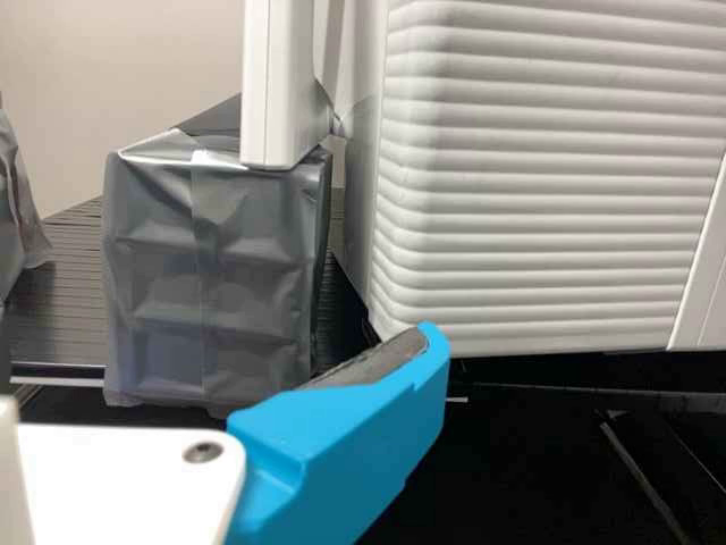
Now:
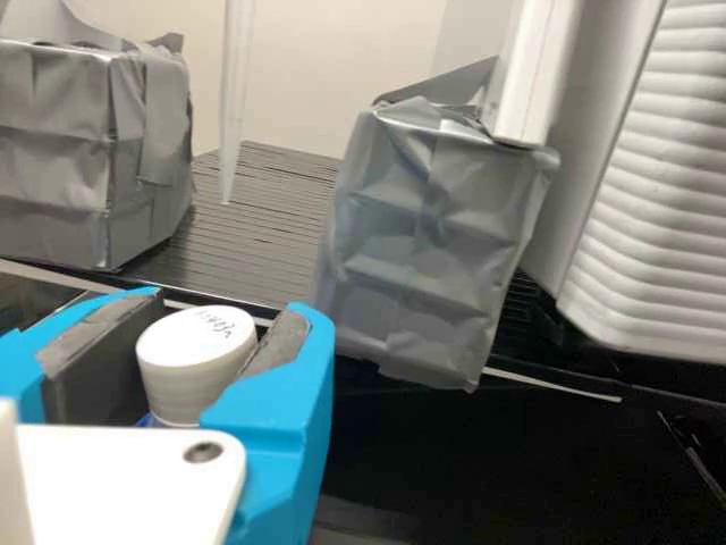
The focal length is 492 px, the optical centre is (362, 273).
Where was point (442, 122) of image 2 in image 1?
[195, 153]
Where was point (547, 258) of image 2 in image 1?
[361, 271]
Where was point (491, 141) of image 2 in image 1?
[246, 167]
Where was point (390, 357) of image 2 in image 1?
[211, 399]
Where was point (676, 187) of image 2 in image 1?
[419, 192]
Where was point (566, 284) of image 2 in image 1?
[370, 295]
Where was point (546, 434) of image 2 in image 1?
[457, 434]
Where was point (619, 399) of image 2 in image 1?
[466, 398]
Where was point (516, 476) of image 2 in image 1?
[423, 485]
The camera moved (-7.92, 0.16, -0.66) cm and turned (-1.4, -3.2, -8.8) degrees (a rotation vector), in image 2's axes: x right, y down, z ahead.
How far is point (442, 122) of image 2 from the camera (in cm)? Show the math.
In image 1: (195, 153)
Lens distortion: small
With the camera's turn undone = (195, 153) rotated by (1.4, 3.2, 8.8) degrees = (245, 120)
Parallax in x = 245 - 442 = -197 px
Pixels from centre = 245 - 362 = -117 px
Depth = (focal length · move right - pixels from centre · move ahead) / parallax = (492 · (-7.92) - (-117) · (-0.66)) / (-197) = (-3896.64 - 77.22) / (-197) = -3973.86 / (-197) = 20.2 cm
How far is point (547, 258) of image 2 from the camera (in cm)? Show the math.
In image 1: (361, 271)
Lens distortion: small
With the camera's turn undone = (361, 271) rotated by (1.4, 3.2, 8.8) degrees = (390, 261)
Parallax in x = 390 - 547 = -157 px
Pixels from centre = 390 - 362 = 28 px
Depth = (focal length · move right - pixels from centre · move ahead) / parallax = (492 · (-7.92) - 28 · (-0.66)) / (-157) = (-3896.64 - (-18.48)) / (-157) = -3878.16 / (-157) = 24.7 cm
